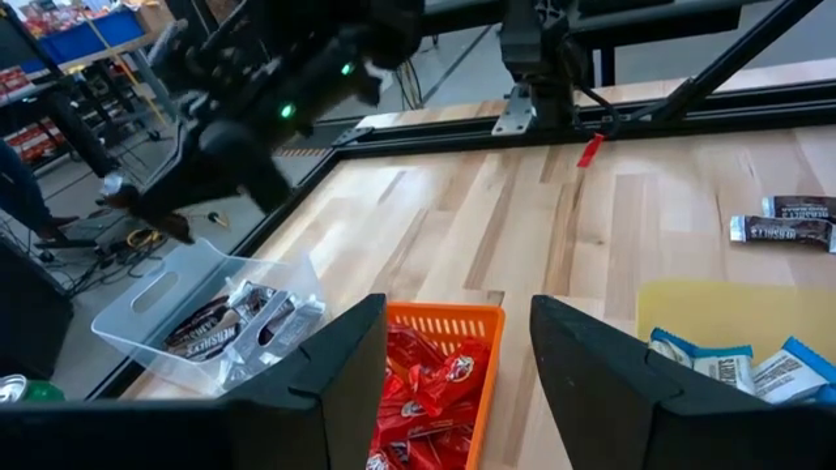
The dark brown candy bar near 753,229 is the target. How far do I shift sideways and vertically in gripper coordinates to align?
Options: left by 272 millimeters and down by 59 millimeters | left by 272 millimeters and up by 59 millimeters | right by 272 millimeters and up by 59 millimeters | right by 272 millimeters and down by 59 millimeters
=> right by 272 millimeters and down by 59 millimeters
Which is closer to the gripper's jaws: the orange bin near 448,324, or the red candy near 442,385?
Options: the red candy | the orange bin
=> the red candy
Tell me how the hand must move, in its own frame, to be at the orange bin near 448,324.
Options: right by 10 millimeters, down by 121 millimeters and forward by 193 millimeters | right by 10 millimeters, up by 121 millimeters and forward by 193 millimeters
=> right by 10 millimeters, down by 121 millimeters and forward by 193 millimeters
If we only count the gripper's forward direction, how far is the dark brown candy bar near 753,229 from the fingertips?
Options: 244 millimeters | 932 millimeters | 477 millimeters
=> 244 millimeters
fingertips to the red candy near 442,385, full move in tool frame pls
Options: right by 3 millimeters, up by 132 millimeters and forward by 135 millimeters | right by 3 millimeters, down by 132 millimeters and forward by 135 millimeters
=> right by 3 millimeters, down by 132 millimeters and forward by 135 millimeters
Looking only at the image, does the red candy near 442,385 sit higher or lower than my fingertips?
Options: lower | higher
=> lower
